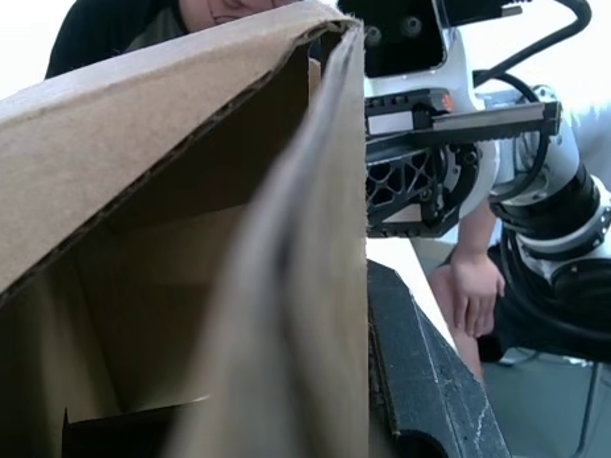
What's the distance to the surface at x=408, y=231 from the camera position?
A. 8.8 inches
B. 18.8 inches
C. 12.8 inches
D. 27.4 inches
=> A. 8.8 inches
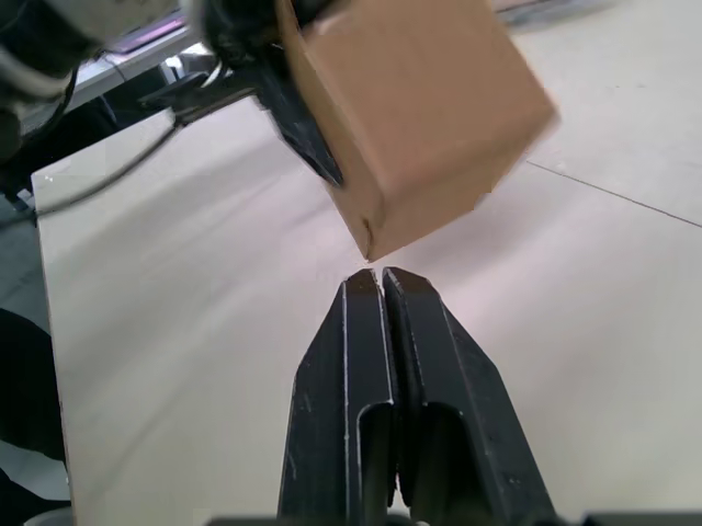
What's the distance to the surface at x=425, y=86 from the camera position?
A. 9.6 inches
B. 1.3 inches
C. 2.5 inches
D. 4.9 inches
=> D. 4.9 inches
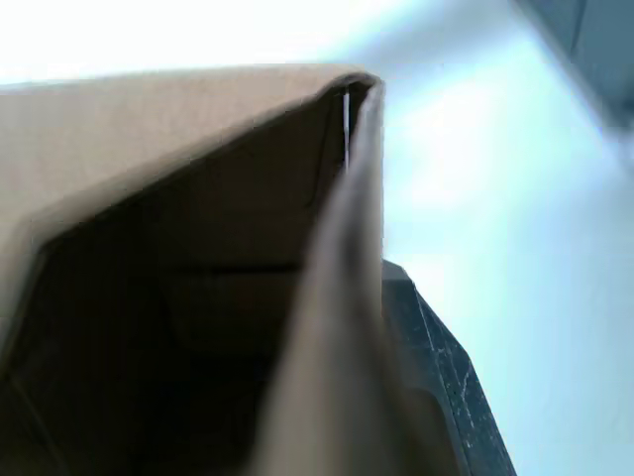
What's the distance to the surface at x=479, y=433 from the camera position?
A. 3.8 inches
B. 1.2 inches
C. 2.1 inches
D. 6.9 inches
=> C. 2.1 inches
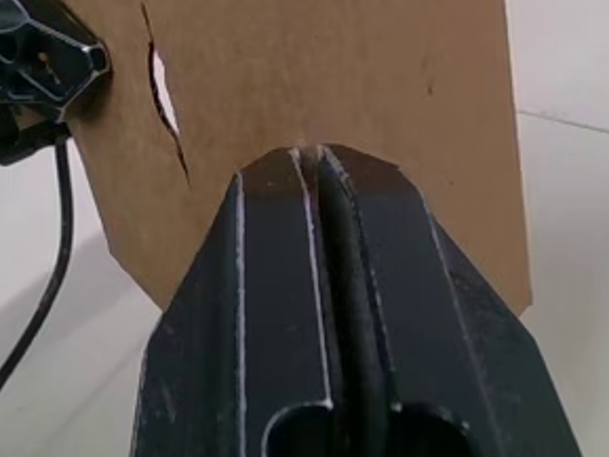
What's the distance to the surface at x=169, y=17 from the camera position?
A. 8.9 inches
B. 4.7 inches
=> B. 4.7 inches
